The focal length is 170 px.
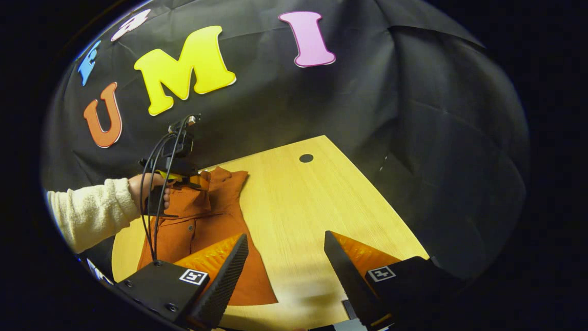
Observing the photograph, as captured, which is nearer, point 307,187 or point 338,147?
point 307,187

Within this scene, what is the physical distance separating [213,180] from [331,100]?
599mm

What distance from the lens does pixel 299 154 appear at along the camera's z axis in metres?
0.67

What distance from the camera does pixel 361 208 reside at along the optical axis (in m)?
0.40

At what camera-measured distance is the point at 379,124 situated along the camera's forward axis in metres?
0.67

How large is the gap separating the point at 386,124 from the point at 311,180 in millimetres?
486

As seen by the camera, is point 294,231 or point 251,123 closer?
point 294,231

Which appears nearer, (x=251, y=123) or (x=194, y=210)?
(x=194, y=210)

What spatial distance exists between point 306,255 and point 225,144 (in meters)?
0.55

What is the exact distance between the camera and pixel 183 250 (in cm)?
32.7

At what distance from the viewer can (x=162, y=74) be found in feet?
1.13

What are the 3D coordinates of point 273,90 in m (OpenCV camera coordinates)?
(-0.070, -0.305, 0.531)

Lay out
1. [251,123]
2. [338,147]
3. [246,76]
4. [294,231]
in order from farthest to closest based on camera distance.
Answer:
[338,147] > [251,123] > [246,76] > [294,231]

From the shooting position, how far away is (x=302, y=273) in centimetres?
27.8

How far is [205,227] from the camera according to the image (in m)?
0.40

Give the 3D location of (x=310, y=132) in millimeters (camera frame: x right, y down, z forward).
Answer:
(76, -165, 717)

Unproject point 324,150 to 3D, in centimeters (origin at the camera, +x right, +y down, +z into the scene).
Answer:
(12.7, -6.9, 66.6)

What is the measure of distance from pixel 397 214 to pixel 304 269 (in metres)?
0.27

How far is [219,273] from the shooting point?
0.07 m

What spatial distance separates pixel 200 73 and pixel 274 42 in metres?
0.28

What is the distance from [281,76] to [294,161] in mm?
365

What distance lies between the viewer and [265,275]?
27.8 centimetres

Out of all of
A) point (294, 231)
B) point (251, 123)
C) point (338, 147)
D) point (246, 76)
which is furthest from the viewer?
point (338, 147)
